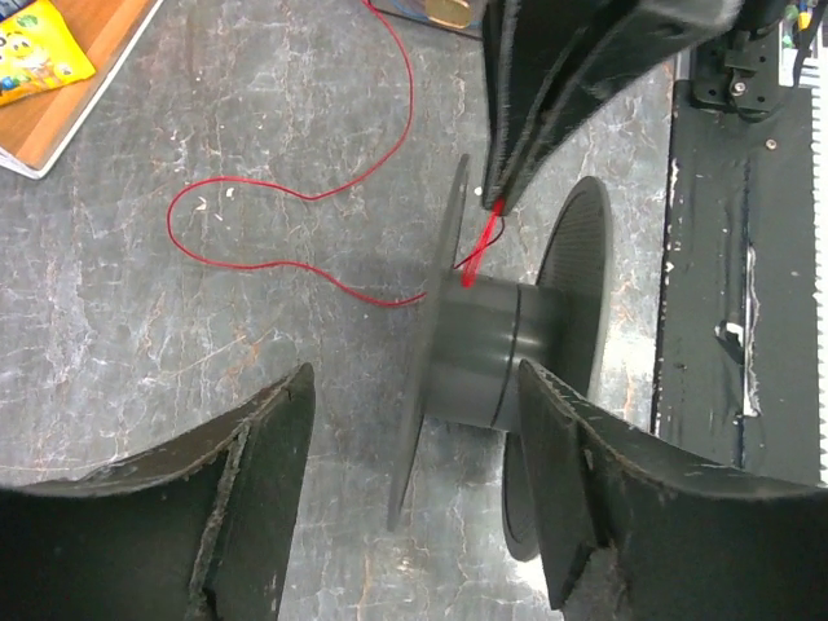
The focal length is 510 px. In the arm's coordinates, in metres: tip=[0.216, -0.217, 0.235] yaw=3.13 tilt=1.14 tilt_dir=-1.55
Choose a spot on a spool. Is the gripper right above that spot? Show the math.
Spool: at (479, 330)
Going straight down, the gripper lands at: (430, 409)
Offset right in the image ≈ 0.025 m
Offset up in the image ≈ 0.034 m
Image right, in the arm's axes = (cos(yaw), sin(yaw)) = (cos(3.13), sin(3.13)) = (-1.000, 0.012)
Image up, in the arm's axes = (-sin(yaw), cos(yaw)) = (-0.012, -1.000)
Move = offset right · image right + offset up · image up = 0.025 · (-1.000, 0.012) + 0.034 · (-0.012, -1.000) = (-0.025, -0.034) m
New position = tip + move = (0.216, -0.217) + (-0.025, -0.034) = (0.191, -0.251) m
Distance to move = √((-0.025)² + (-0.034)²) = 0.042 m
Lined up (within 0.02 m)? 0.042 ≥ 0.02, so no
